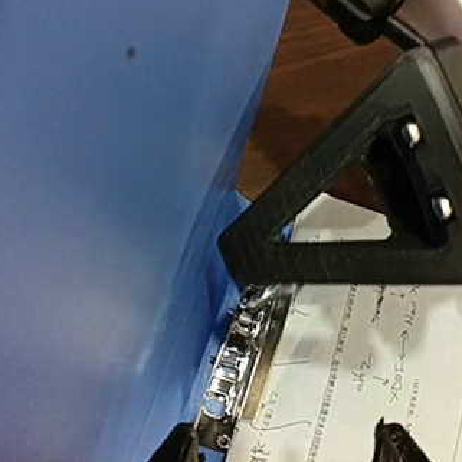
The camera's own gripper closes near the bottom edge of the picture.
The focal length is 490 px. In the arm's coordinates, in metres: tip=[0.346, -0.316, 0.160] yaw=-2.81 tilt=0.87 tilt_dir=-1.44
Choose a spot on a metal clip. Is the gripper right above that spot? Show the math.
Metal clip: pixel (243, 361)
Going straight down, the gripper lands at: (224, 417)
Error right in the image: about 0.010 m
Error up in the image: about 0.028 m
Image right, in the arm's axes = (cos(yaw), sin(yaw)) = (cos(-2.81), sin(-2.81)) = (-0.946, -0.326)
Image up, in the arm's axes = (-sin(yaw), cos(yaw)) = (0.326, -0.946)
Move = error right * image right + error up * image up = 0.010 * (-0.946, -0.326) + 0.028 * (0.326, -0.946) = (0.000, -0.030) m
New position = tip + move = (0.346, -0.316) + (0.000, -0.030) = (0.346, -0.346) m
Length of the move = sqrt(0.000^2 + (-0.030)^2) = 0.030 m
Lined up (within 0.02 m)? 0.030 >= 0.02, so no
